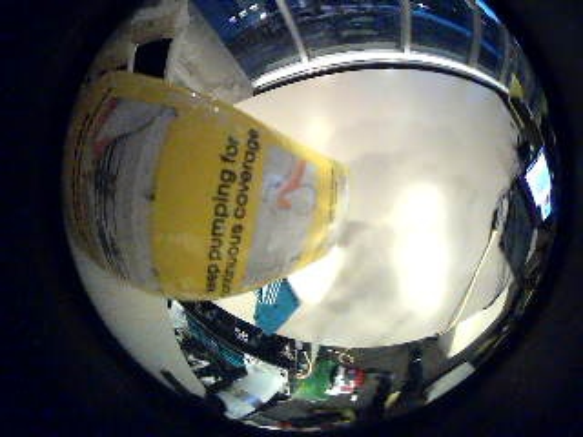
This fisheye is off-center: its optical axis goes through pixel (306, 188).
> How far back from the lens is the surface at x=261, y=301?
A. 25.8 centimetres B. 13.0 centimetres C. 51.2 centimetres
A. 25.8 centimetres
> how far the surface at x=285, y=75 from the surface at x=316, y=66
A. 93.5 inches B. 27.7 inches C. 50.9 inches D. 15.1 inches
D. 15.1 inches
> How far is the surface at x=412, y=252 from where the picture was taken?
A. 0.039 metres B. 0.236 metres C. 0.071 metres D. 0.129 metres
B. 0.236 metres
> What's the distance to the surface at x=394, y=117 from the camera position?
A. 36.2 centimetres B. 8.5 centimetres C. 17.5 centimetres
A. 36.2 centimetres
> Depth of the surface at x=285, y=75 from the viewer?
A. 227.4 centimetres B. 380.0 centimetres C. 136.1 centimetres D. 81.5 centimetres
C. 136.1 centimetres
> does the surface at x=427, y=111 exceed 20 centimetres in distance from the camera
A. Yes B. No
A. Yes
